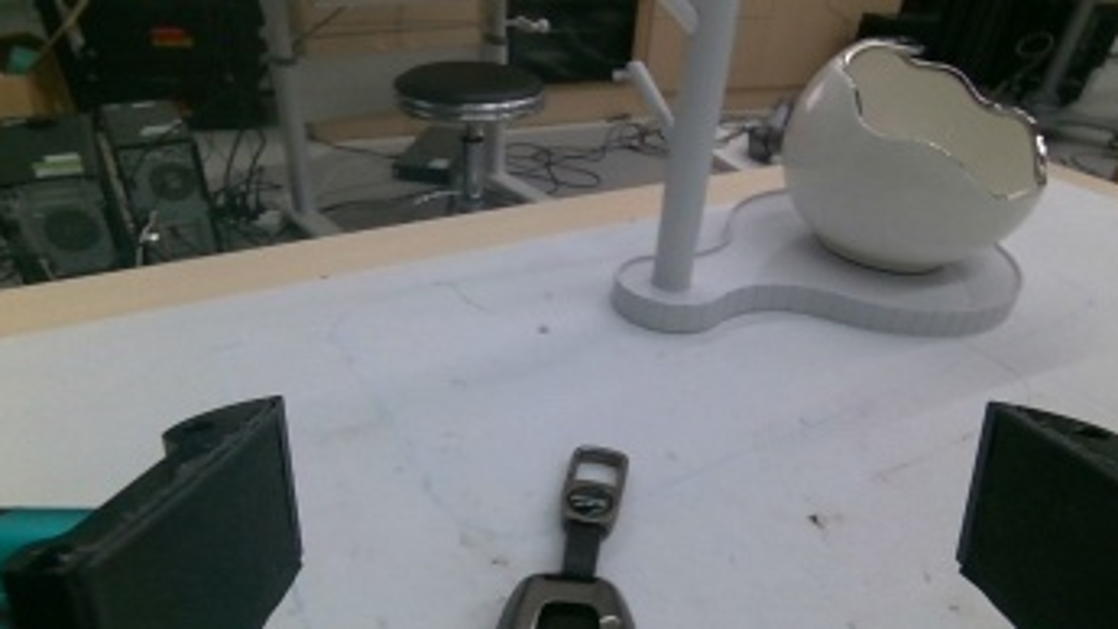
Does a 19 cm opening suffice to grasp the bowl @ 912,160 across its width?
yes
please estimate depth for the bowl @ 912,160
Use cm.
33.3 cm
